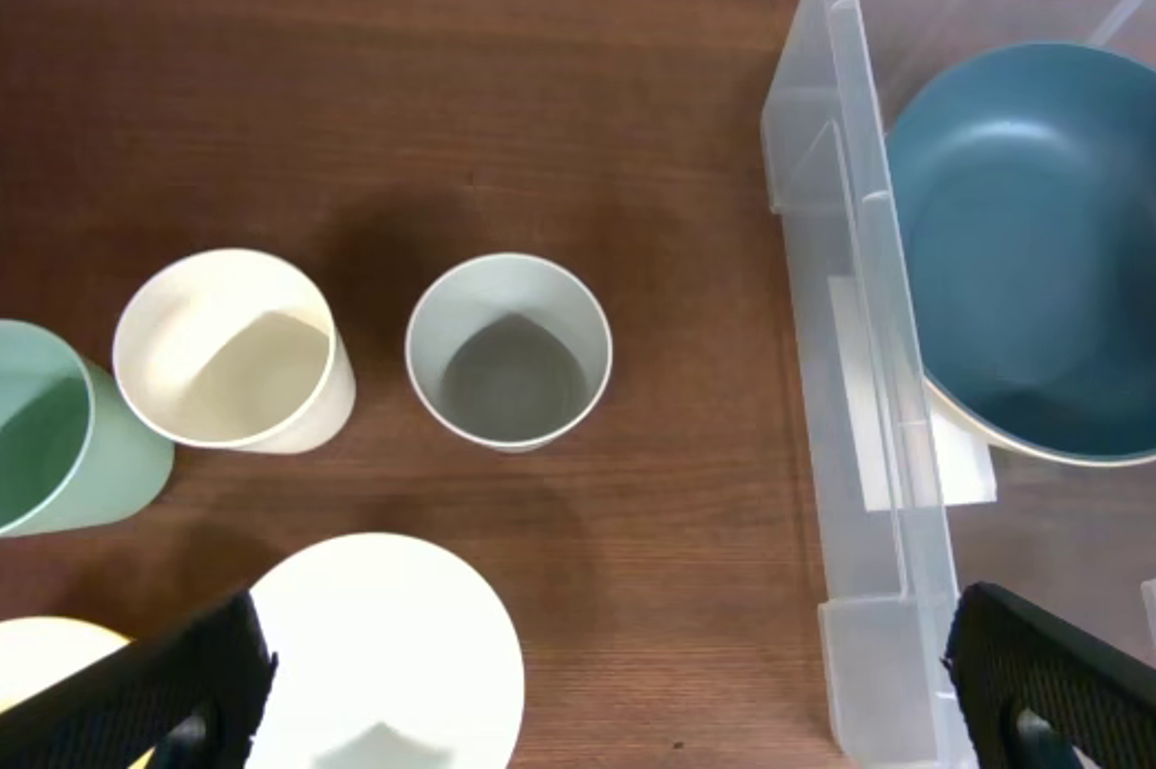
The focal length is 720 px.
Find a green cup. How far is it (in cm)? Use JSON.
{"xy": [36, 458], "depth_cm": 31.0}
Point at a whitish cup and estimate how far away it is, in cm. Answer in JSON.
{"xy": [233, 372], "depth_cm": 32.6}
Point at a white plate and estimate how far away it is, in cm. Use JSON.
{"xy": [385, 624], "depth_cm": 31.0}
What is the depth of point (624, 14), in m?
0.422
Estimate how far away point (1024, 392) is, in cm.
37.7
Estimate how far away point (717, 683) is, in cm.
32.9
